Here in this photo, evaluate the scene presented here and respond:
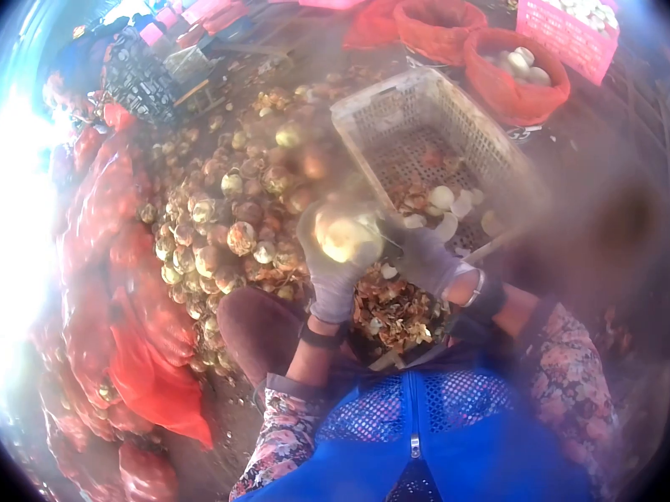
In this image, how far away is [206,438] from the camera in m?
0.766

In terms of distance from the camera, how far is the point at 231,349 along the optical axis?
1.308 feet

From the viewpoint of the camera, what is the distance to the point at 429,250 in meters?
0.311

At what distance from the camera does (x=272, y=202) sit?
771 millimetres

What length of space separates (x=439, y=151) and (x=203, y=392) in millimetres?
1240

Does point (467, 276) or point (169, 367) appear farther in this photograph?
point (169, 367)

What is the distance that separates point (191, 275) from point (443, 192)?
83.0cm

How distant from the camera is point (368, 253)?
308 millimetres

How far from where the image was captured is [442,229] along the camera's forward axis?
0.709m

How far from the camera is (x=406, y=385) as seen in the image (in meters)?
0.277

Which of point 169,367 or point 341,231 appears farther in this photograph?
point 169,367

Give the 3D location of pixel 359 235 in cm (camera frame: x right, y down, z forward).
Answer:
(2.9, -1.8, 30.6)

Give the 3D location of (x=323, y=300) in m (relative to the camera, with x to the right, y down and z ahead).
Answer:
(-0.015, 0.064, 0.332)

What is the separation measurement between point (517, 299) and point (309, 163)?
2.213 ft

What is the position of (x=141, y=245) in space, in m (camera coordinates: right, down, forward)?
(-0.785, -0.008, 0.832)

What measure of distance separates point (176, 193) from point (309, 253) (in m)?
0.696

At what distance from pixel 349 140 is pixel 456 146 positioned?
0.413 m

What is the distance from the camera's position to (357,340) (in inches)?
28.65

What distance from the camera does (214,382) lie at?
2.612ft

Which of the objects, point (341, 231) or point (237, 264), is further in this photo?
point (237, 264)

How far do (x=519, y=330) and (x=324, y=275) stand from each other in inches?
10.76
